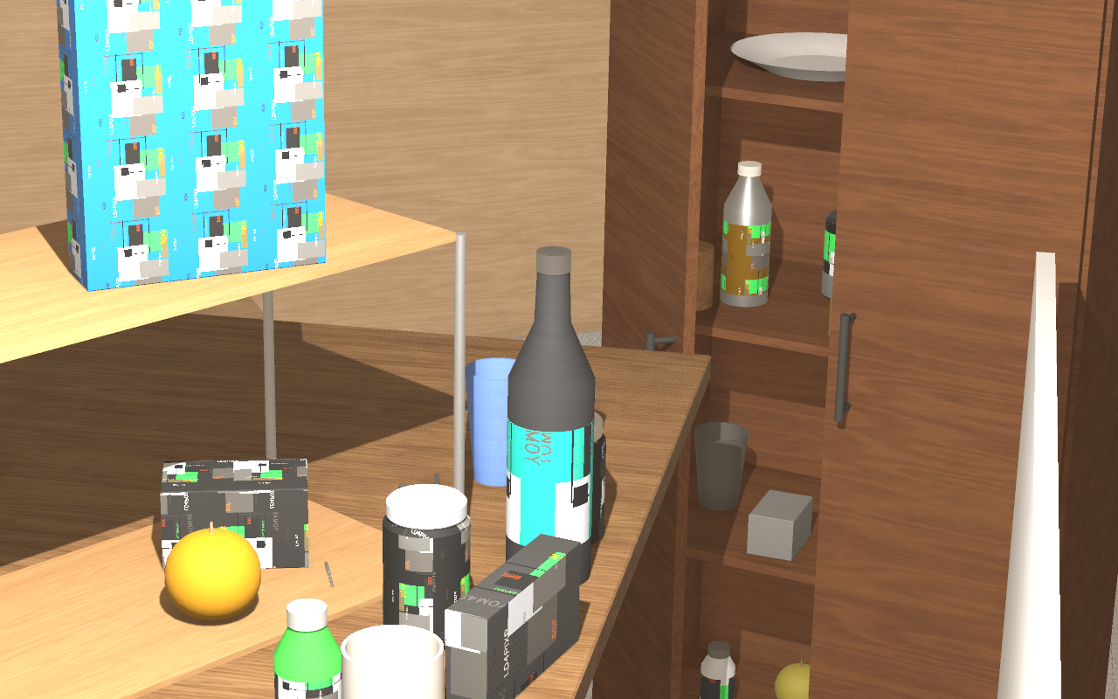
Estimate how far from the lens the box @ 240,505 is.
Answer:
around 2.12 m
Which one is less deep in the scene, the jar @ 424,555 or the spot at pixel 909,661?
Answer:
the jar @ 424,555
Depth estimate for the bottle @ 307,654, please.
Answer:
around 1.79 m
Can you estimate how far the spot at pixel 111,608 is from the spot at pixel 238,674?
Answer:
around 0.16 m
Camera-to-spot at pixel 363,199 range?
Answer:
around 4.70 m
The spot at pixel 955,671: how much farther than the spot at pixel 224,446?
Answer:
around 0.55 m
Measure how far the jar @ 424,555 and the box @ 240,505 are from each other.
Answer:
around 0.23 m
